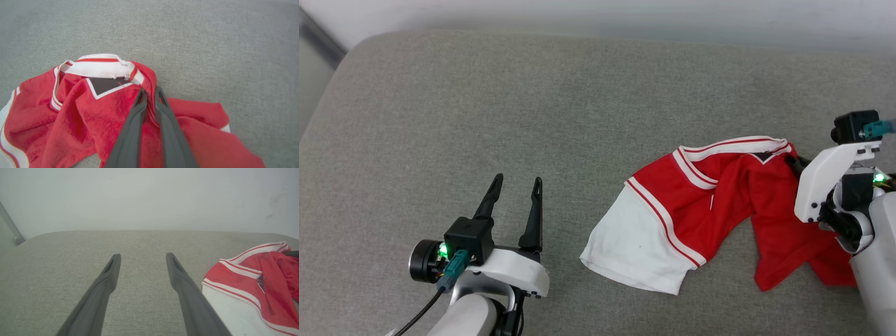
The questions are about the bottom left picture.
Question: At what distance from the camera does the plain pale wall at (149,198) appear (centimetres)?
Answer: 53.0 cm.

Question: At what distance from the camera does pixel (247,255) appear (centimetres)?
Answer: 24.7 cm.

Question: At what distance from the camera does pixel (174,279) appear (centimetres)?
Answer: 8.2 cm.

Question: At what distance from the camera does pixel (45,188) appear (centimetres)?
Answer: 48.0 cm.

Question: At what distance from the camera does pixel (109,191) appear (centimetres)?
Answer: 50.5 cm.

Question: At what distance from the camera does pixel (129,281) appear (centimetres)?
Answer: 22.9 cm.

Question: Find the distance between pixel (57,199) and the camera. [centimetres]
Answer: 50.9 cm.

